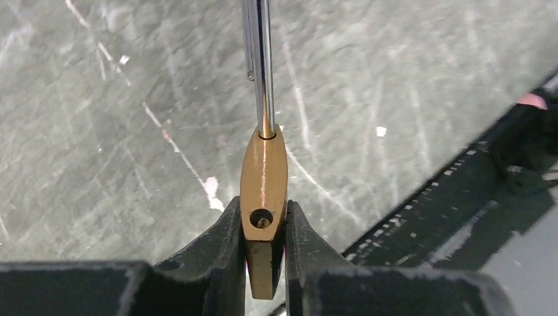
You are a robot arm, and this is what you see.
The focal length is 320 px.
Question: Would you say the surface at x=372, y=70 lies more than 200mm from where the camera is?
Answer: Yep.

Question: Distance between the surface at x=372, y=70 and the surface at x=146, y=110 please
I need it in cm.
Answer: 21.6cm.

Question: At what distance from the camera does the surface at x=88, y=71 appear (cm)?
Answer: 26.3cm.

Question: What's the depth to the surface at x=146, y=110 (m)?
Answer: 0.273m.

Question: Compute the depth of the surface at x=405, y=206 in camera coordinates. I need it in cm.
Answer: 33.5cm.

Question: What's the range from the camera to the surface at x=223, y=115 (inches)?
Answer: 11.4in.

